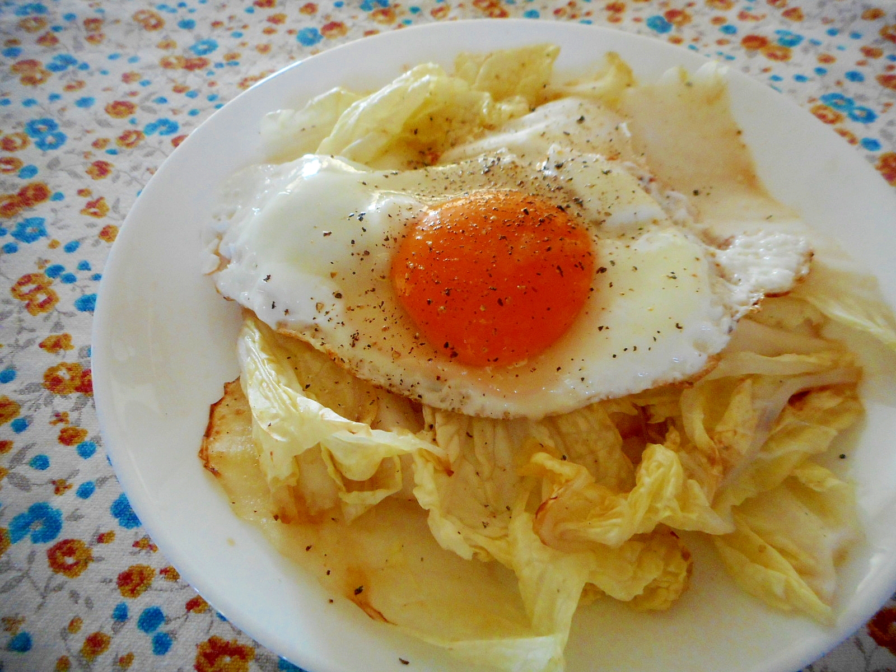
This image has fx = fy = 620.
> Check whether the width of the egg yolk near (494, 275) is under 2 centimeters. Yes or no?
No
